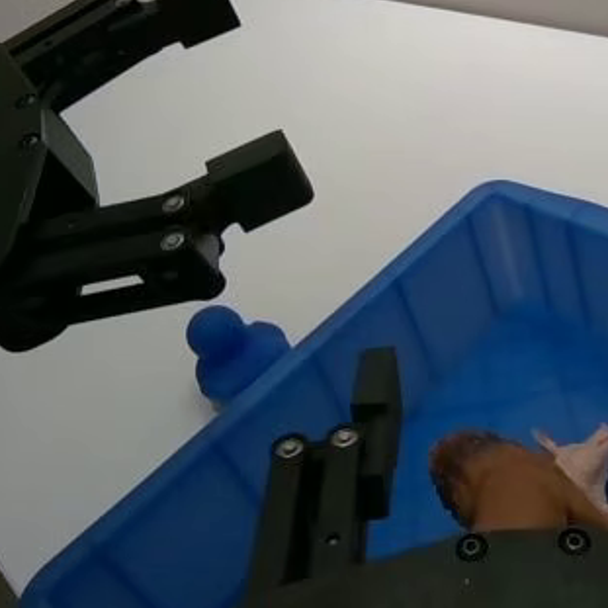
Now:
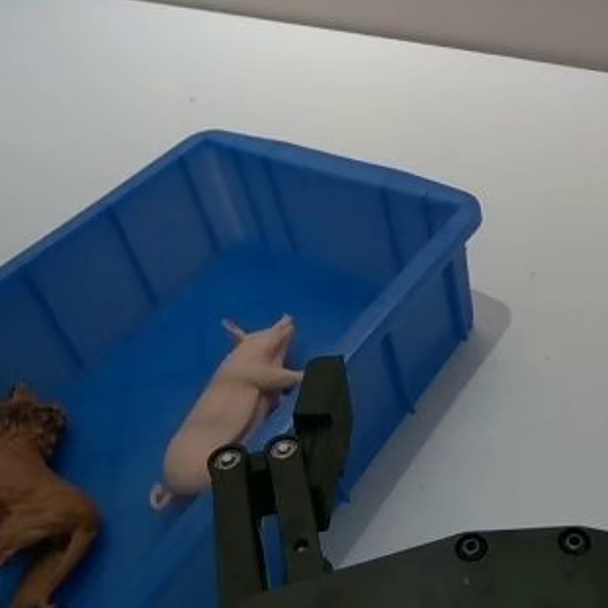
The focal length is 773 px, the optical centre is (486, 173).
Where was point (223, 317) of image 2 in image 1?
[516, 406]
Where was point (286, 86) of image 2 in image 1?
[543, 103]
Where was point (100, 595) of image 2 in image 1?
out of view
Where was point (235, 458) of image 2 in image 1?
on the gripper
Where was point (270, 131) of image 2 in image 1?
[533, 159]
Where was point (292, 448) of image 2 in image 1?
on the gripper
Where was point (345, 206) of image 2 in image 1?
out of view
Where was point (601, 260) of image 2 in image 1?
out of view
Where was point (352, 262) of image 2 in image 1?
out of view
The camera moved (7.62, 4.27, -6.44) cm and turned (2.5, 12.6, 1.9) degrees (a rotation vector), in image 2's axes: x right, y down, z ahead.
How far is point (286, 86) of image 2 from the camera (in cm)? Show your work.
Match in image 1: (543, 103)
Lens distortion: small
Without the rotation = (543, 103) rotated by (-2.5, -12.6, -1.9) degrees = (370, 138)
Parallax in x = 370 - 286 = 84 px
Pixels from centre = 370 - 486 = -116 px
Depth = (focal length * move right - pixels from centre * move ahead) / parallax = (773 * 7.62 - (-116) * (-6.44)) / 84 = (5890.26 - 747.04) / 84 = 5143.22 / 84 = 61.2 cm
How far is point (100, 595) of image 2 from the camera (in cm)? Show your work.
Match in image 1: out of view, so can't triangulate
Depth ≈ 28.2 cm
